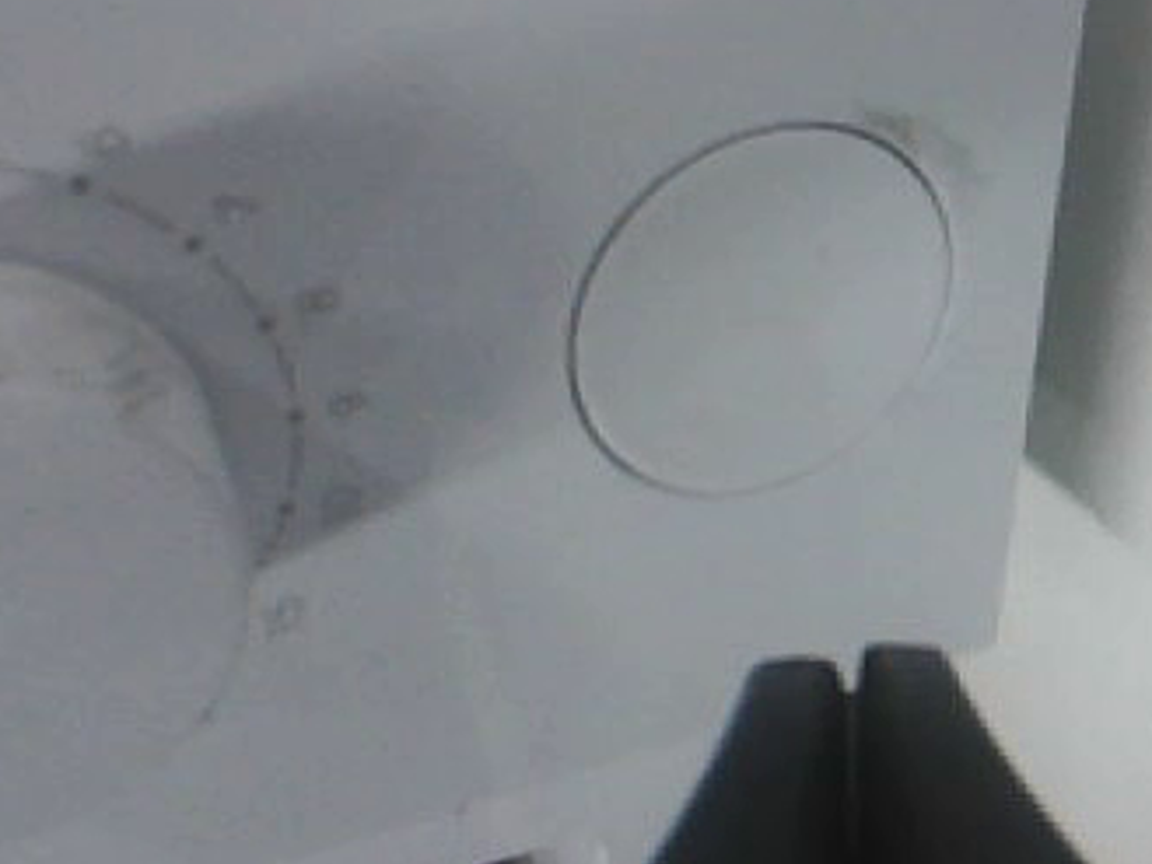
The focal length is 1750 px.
<question>Is the round button at x=758, y=302 less than 5.5 cm in width?
[A] Yes
[B] No</question>
<answer>A</answer>
<question>Camera stays still; the round button at x=758, y=302 moves. Right or left to be horizontally centred?
[A] right
[B] left</question>
<answer>B</answer>
